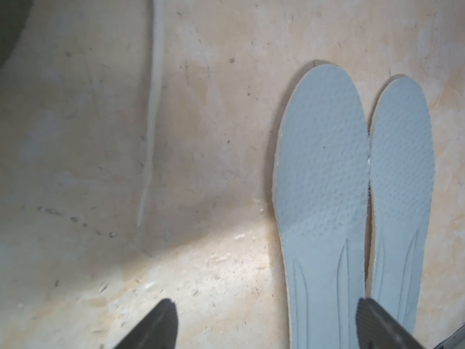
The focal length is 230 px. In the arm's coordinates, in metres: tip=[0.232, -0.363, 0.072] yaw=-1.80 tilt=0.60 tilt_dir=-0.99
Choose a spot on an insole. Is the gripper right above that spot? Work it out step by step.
Insole: at (322, 152)
Going straight down, the gripper lands at: (222, 257)
Gap right in the picture ≈ 0.073 m
Gap up in the picture ≈ 0.062 m
Picture right, in the arm's axes = (cos(yaw), sin(yaw)) = (cos(-1.80), sin(-1.80)) = (-0.227, -0.974)
Picture up, in the arm's axes = (-sin(yaw), cos(yaw)) = (0.974, -0.227)
Move = gap right · picture right + gap up · picture up = 0.073 · (-0.227, -0.974) + 0.062 · (0.974, -0.227) = (0.044, -0.085) m
New position = tip + move = (0.232, -0.363) + (0.044, -0.085) = (0.276, -0.448) m
Distance to move = √(0.044² + (-0.085)²) = 0.096 m
Lined up (within 0.02 m)? 0.096 ≥ 0.02, so no
